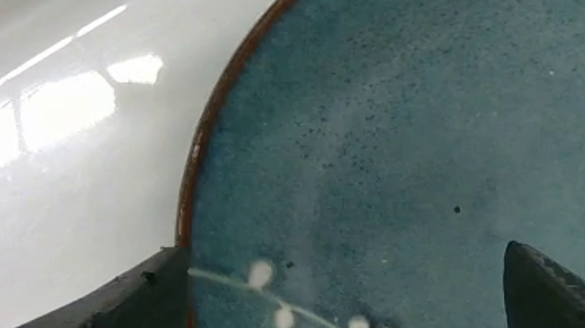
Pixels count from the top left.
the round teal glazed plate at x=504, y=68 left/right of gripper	right
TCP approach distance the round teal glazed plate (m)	0.074
